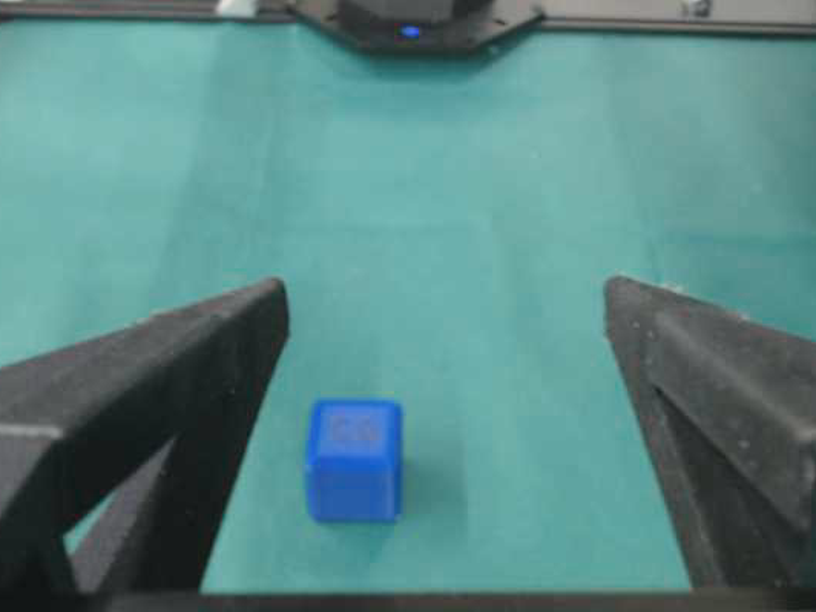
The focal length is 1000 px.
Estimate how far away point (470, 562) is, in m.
0.414
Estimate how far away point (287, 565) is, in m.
0.410
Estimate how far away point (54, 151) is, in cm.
60.6
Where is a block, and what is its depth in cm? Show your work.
Pixel: (356, 459)
Edges: (353, 399), (353, 522)
Apparent size = 522 − 399 = 123 px
Actual size ≈ 5.2 cm
Distance from the camera = focal length × actual size / apparent size = 1000 × 5.2 / 123 = 42.3 cm
